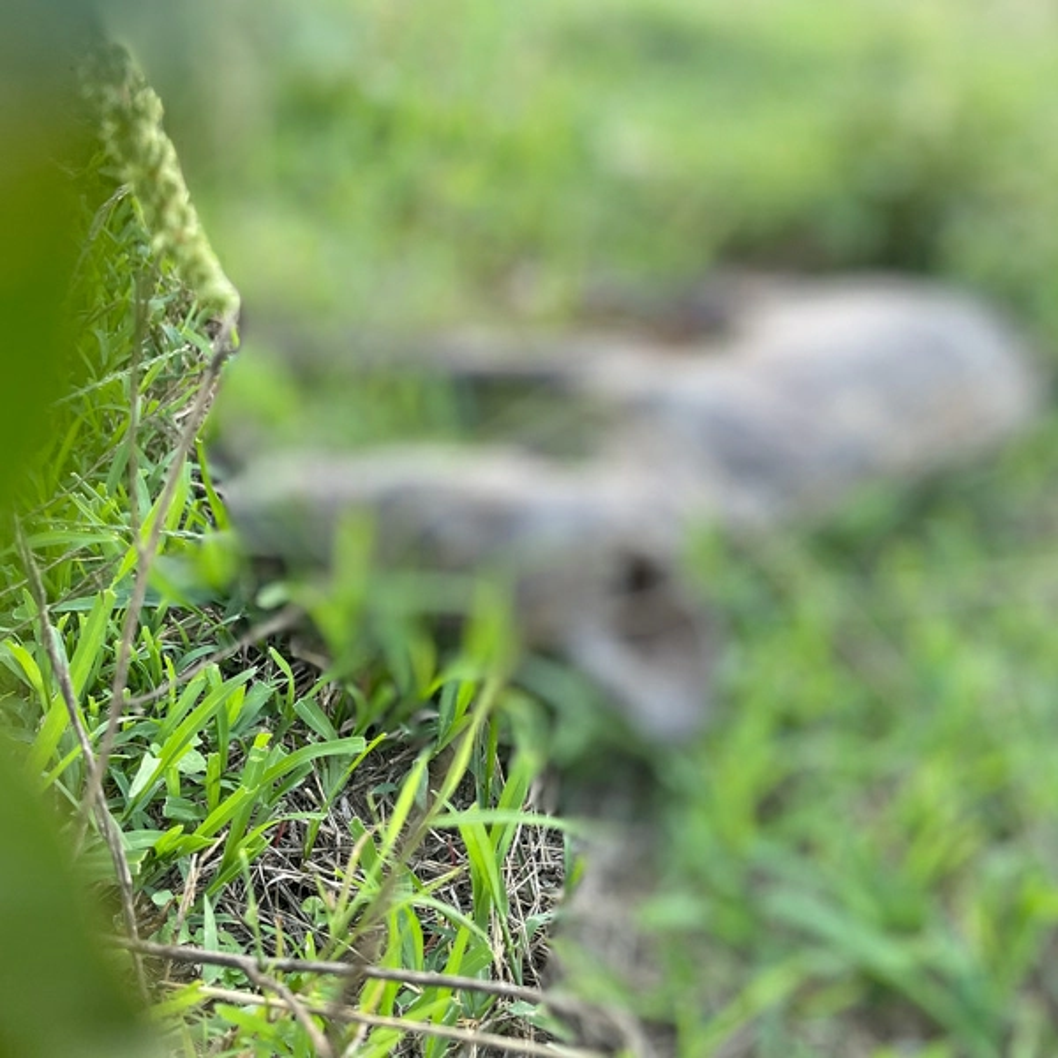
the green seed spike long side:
0.07 m
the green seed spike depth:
0.51 m
